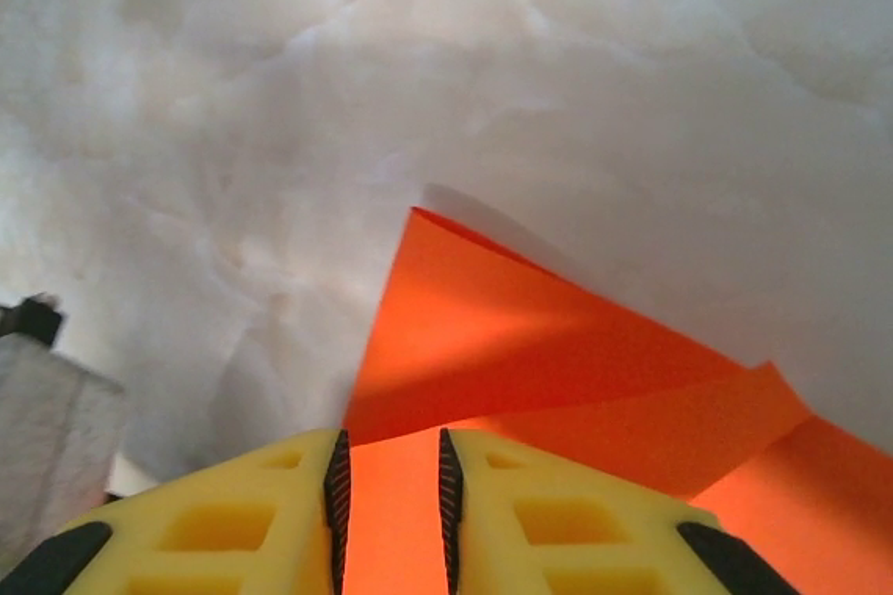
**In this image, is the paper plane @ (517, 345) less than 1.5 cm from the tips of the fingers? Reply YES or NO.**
NO.

